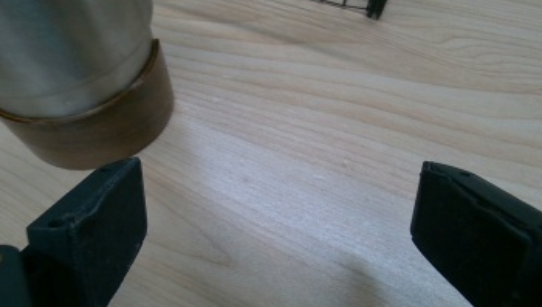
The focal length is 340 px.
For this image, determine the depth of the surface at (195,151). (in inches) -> 5.6 in
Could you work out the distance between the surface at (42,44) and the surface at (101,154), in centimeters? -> 5.3 cm
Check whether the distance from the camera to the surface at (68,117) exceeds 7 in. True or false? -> false
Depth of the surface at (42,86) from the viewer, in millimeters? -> 97 mm
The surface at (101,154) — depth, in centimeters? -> 13.0 cm
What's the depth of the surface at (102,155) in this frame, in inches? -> 5.1 in
